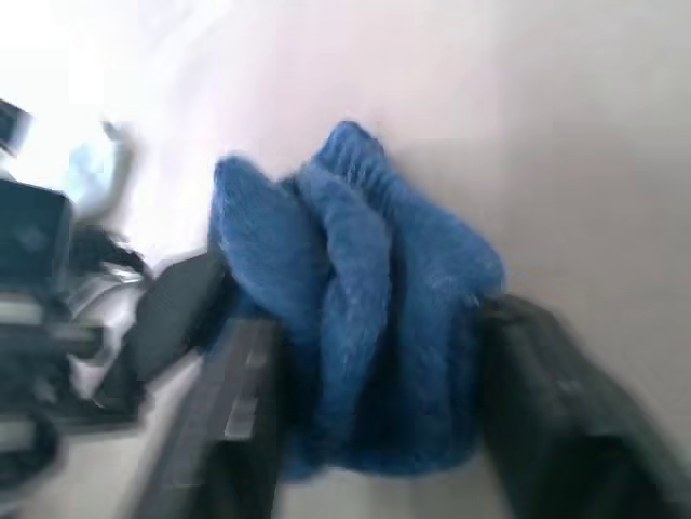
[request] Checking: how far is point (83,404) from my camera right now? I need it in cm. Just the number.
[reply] 13.1
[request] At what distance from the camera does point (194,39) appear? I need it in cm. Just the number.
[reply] 26.9
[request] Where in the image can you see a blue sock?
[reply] (367,323)
